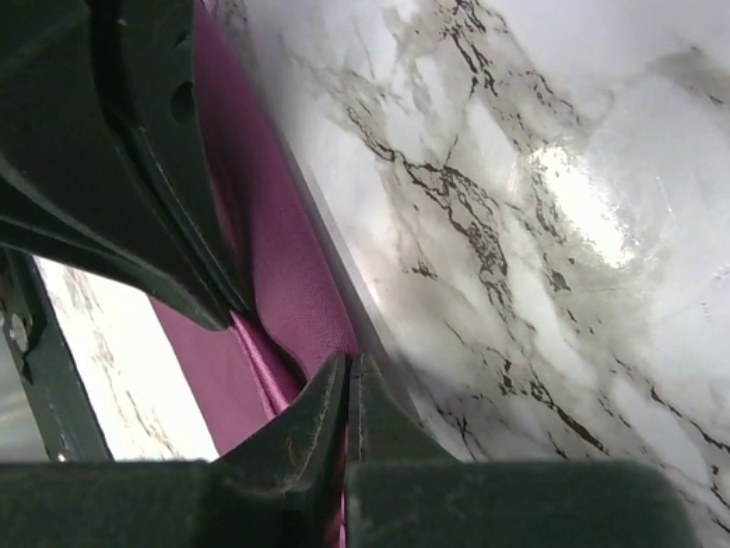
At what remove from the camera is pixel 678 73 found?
0.094 m

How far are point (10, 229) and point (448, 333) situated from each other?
11.6cm

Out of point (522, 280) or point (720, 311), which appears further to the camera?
point (522, 280)

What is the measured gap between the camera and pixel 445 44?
125 millimetres

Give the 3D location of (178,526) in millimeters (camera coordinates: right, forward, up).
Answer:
(-11, 32, -15)

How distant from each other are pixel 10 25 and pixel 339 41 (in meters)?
0.092

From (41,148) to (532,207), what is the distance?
9.2 centimetres

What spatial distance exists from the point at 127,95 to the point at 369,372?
2.98 inches

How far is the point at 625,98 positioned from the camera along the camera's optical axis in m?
0.100

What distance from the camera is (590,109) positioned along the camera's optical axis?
4.13 inches

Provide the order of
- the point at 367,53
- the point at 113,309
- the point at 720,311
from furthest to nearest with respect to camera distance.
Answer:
the point at 113,309 > the point at 367,53 > the point at 720,311

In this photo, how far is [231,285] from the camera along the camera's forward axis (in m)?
0.161

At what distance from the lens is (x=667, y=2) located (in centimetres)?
9.3

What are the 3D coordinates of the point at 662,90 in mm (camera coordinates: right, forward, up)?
(52, 96, 32)

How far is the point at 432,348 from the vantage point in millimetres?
143

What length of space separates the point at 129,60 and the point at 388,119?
0.065 m

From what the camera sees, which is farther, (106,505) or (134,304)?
(134,304)

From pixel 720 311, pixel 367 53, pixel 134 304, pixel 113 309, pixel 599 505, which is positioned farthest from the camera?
pixel 113 309

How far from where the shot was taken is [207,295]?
0.157 metres

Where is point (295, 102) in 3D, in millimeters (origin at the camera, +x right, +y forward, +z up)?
(-20, 163, 50)

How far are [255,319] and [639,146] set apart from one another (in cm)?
11.9

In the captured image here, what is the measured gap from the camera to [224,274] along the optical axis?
15.6cm
